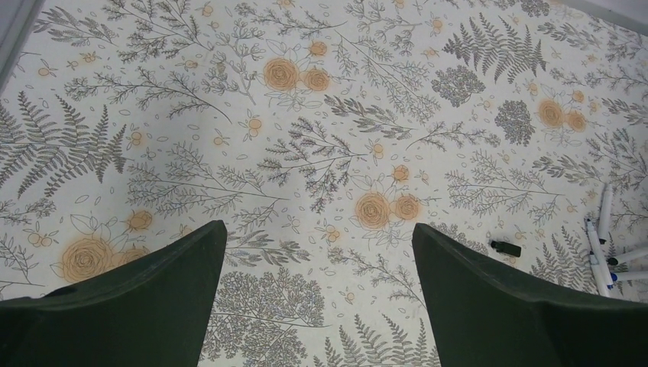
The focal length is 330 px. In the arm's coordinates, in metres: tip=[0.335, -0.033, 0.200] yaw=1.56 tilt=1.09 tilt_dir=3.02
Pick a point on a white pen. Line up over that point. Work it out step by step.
White pen: pixel (592, 236)
Where the gripper would land: (282, 243)
Gap right in the image: about 0.384 m
Gap up in the image: about 0.012 m
Image right, in the arm's axes = (cos(yaw), sin(yaw)) = (cos(1.56), sin(1.56)) = (0.011, 1.000)
Image up, in the arm's axes = (-sin(yaw), cos(yaw)) = (-1.000, 0.011)
Move = gap right * image right + gap up * image up = 0.384 * (0.011, 1.000) + 0.012 * (-1.000, 0.011) = (-0.008, 0.384) m
Target = tip + move = (0.335, -0.033) + (-0.008, 0.384) = (0.327, 0.351) m
Length of the move = sqrt((-0.008)^2 + 0.384^2) = 0.384 m
Lined up already (within 0.02 m)? 0.384 >= 0.02, so no
